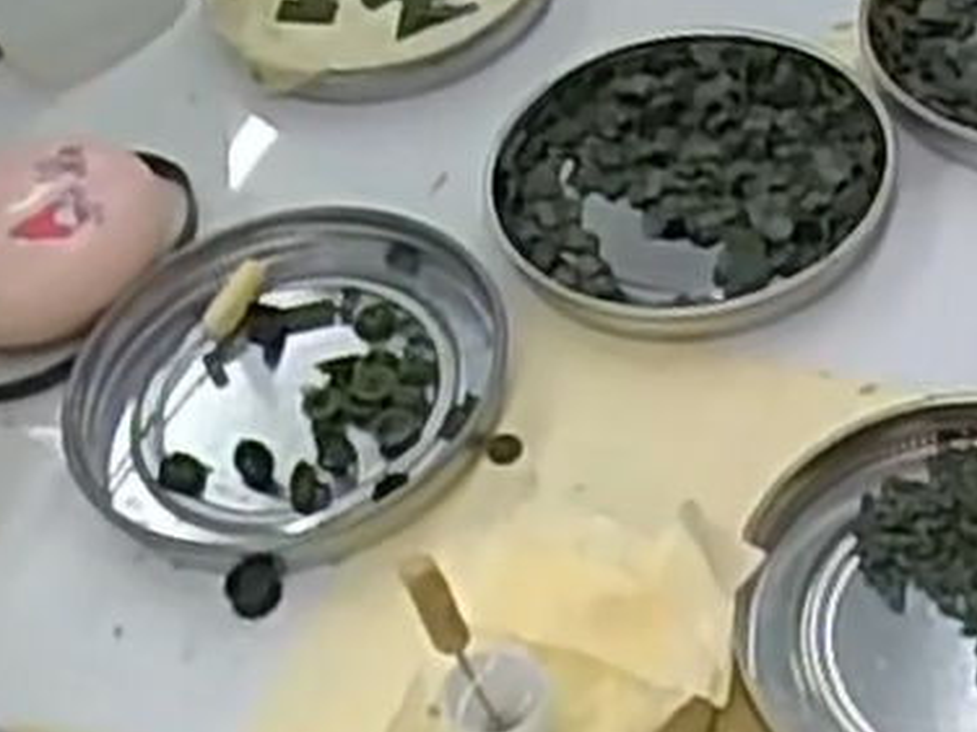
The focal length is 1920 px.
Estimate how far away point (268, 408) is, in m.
0.35
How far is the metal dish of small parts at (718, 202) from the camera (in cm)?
38.1
